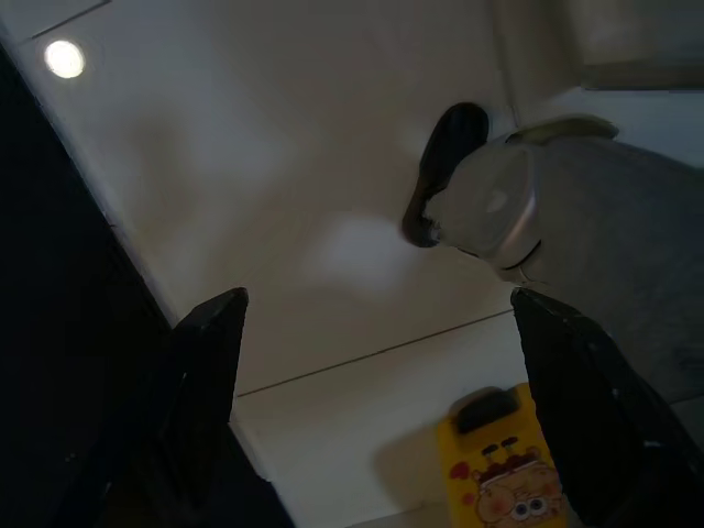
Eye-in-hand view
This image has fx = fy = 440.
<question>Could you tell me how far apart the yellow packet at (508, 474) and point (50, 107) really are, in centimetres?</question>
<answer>78.8cm.</answer>
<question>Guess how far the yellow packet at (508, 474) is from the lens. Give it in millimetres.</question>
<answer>593mm.</answer>
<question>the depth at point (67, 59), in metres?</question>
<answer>0.545m.</answer>
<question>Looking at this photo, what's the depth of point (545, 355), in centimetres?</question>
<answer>9.3cm.</answer>
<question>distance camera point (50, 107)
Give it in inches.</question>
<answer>22.1in.</answer>
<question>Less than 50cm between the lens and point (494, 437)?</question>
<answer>No.</answer>
